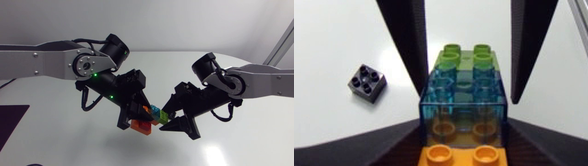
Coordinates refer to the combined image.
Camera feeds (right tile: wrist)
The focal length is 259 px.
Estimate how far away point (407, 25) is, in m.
0.127
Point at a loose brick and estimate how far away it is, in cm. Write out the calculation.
Pixel: (368, 81)
Endpoints: (358, 96), (376, 69)
Apparent size = sqrt((376 - 358)^2 + (96 - 69)^2) = 32 px
Actual size: about 3.6 cm
Distance = focal length * actual size / apparent size = 259 * 3.6 / 32 = 29.1 cm
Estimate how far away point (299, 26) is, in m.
0.328
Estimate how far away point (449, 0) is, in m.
0.372
